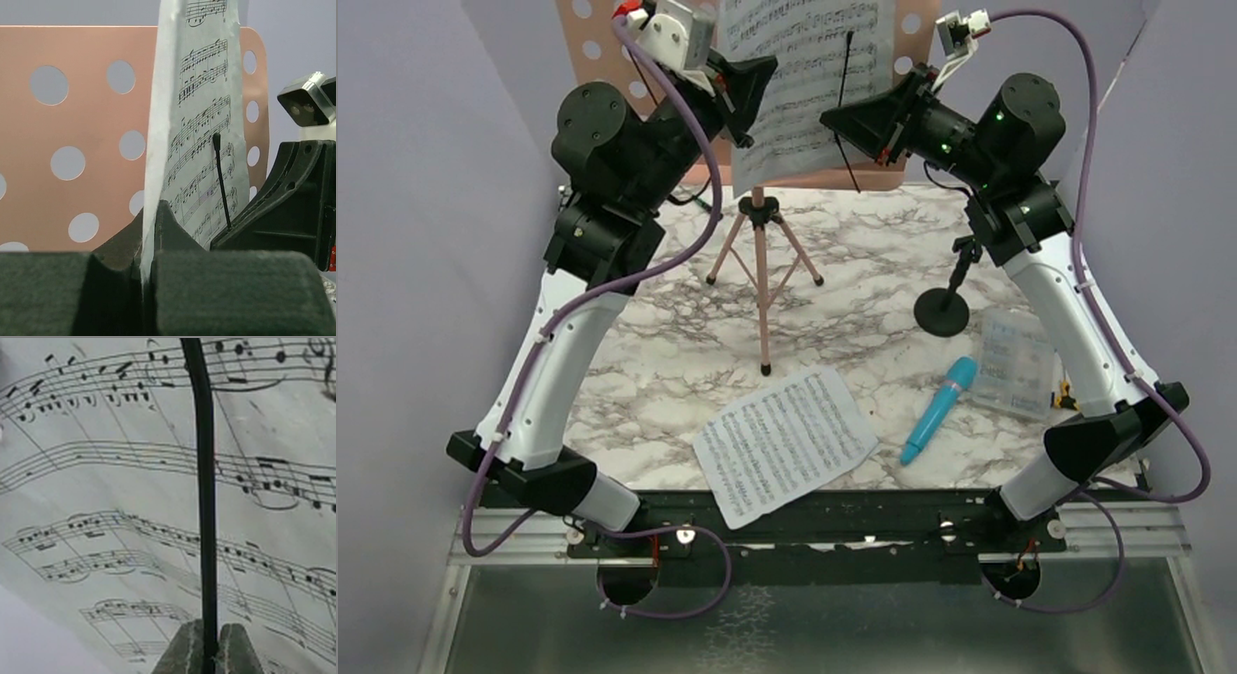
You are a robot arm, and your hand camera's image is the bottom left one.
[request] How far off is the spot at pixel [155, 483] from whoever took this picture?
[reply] roughly 16.9 centimetres
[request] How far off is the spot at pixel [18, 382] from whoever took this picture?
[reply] roughly 17.0 centimetres
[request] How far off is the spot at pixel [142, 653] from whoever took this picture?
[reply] roughly 22.4 centimetres
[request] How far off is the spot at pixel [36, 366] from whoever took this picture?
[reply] roughly 16.4 centimetres
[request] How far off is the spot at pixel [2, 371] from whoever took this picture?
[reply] roughly 17.0 centimetres
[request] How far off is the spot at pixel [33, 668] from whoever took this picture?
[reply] roughly 80.7 centimetres
